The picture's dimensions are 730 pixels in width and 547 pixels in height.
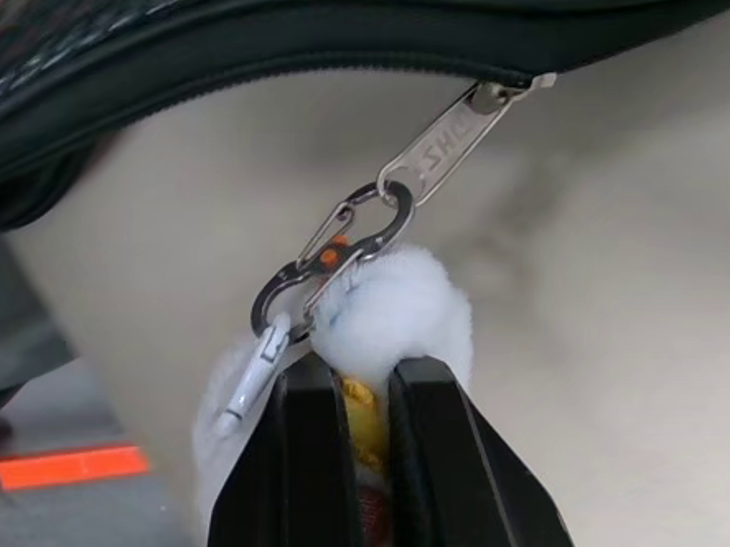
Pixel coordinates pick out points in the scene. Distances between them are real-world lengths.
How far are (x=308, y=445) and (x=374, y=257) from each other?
36 mm

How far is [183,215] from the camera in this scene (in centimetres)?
14.1

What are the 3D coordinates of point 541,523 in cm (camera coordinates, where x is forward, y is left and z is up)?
(6.6, -1.8, -2.5)

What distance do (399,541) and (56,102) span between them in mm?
84

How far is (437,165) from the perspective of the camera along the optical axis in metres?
0.12

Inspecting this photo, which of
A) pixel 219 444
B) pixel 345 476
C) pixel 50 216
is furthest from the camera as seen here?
pixel 50 216

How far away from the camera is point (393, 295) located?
92 millimetres

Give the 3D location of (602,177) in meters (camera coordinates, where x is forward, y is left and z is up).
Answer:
(0.136, -0.047, 0.019)

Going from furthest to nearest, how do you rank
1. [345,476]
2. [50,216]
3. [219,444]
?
[50,216] > [219,444] > [345,476]

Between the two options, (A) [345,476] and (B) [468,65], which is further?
(B) [468,65]

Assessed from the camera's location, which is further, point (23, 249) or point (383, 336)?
point (23, 249)

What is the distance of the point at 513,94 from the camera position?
0.12m

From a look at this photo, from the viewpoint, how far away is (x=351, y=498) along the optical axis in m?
0.06

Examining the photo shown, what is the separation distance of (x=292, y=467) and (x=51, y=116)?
73 mm

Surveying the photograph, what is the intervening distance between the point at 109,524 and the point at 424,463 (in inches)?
36.69

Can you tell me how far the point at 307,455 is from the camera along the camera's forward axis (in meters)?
0.07

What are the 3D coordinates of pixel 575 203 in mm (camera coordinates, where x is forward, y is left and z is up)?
(136, -42, 14)

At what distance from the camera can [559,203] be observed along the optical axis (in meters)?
0.14

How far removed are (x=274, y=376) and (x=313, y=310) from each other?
0.038 feet

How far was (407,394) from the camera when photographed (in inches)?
3.07

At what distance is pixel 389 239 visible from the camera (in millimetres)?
103

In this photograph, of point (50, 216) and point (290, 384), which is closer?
point (290, 384)
